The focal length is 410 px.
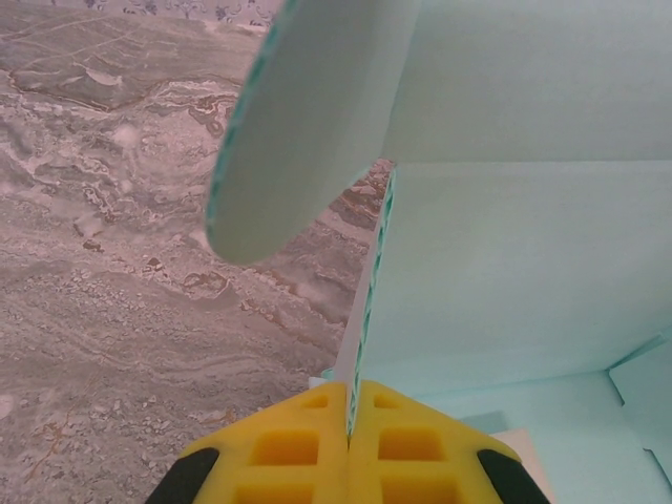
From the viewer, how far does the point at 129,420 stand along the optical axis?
0.549 ft

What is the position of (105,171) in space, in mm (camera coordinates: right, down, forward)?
(-142, -49, 246)

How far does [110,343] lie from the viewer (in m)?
0.185

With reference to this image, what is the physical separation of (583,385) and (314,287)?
0.447 ft

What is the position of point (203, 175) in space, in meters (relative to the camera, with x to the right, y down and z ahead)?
(-0.085, -0.047, 0.254)

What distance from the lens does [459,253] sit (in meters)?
0.103

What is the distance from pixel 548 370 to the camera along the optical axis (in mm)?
182

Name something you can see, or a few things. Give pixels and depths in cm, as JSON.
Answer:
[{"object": "upright side wall", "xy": [494, 273], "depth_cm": 11.3}]

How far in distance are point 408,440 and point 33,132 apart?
299 millimetres

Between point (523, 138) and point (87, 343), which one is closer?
point (523, 138)

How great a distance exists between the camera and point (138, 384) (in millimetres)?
176

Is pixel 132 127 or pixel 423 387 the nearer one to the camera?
pixel 423 387

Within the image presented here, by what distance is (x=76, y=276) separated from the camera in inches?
7.98

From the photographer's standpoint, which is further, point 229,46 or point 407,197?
point 229,46

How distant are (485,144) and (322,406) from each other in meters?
0.059

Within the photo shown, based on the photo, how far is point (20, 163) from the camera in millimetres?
241

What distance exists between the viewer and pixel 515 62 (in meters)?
0.065

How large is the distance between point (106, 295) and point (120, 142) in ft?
0.378
